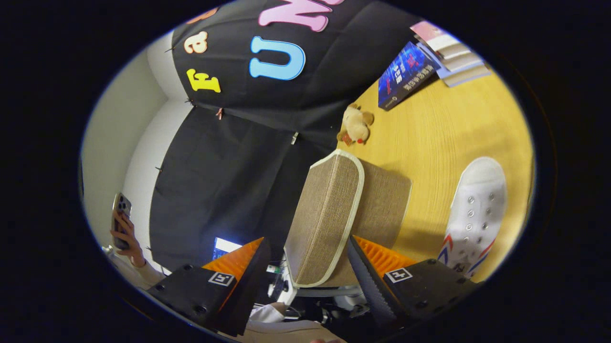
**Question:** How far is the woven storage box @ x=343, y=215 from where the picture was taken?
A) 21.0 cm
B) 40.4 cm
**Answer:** A

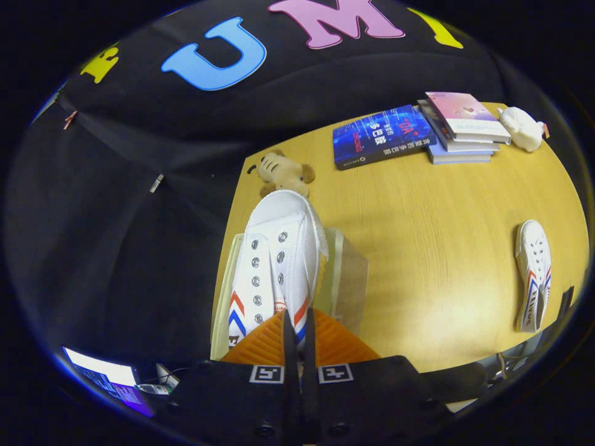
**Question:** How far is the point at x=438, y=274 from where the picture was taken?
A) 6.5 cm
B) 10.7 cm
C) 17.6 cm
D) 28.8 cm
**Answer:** D

